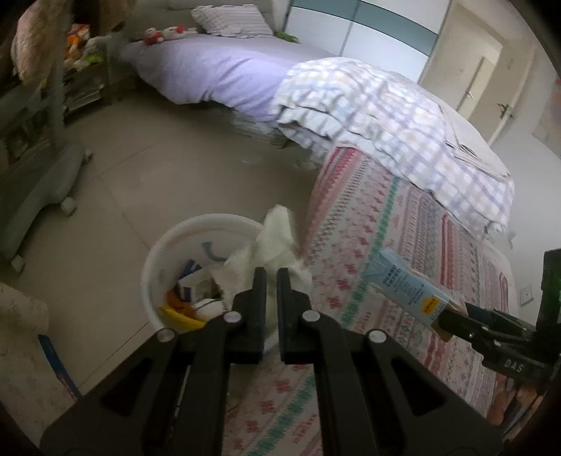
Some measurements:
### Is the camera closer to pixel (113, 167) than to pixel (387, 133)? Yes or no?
no

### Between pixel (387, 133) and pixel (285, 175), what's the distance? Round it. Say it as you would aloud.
forty-eight centimetres

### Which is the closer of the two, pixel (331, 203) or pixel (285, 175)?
pixel (331, 203)

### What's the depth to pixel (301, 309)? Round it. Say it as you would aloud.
eight centimetres

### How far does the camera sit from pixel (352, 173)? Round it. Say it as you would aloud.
thirty-nine centimetres

